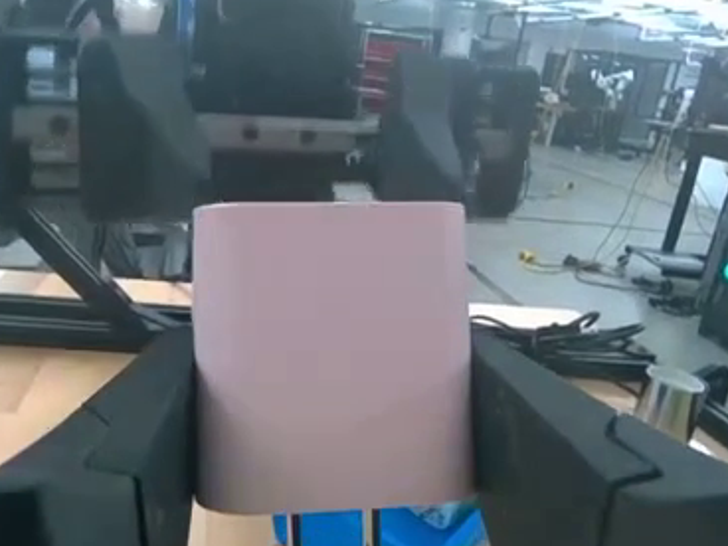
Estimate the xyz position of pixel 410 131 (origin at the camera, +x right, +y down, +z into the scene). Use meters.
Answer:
(0.013, -0.042, 0.190)

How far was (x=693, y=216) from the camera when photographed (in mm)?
4338

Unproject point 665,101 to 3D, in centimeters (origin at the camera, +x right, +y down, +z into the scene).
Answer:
(204.3, -117.5, 460.8)

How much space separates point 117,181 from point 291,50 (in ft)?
0.267

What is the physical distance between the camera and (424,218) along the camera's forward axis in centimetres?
9.5

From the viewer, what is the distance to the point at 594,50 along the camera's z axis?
4.589 meters

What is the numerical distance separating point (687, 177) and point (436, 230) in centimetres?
462.6

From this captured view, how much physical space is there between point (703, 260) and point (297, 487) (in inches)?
175.21

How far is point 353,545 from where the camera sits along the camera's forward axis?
327 millimetres

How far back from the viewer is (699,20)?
4.503 meters

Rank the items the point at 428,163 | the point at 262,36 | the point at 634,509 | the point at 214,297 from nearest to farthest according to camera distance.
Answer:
the point at 634,509
the point at 214,297
the point at 428,163
the point at 262,36

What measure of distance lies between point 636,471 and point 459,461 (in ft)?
0.100

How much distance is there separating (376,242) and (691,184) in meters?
4.650

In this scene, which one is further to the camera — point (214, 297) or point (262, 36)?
point (262, 36)

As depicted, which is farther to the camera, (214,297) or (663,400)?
(663,400)

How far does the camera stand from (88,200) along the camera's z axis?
0.192 meters

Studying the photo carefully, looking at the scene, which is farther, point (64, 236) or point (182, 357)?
point (64, 236)

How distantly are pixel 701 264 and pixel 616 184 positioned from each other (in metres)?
0.875

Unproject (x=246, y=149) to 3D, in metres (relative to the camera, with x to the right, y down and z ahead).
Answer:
(-0.041, -0.042, 0.215)

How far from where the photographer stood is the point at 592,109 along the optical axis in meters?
4.672

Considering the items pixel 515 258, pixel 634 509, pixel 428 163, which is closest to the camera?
pixel 634 509

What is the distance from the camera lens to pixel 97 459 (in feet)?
0.198

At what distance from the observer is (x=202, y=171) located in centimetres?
14.8
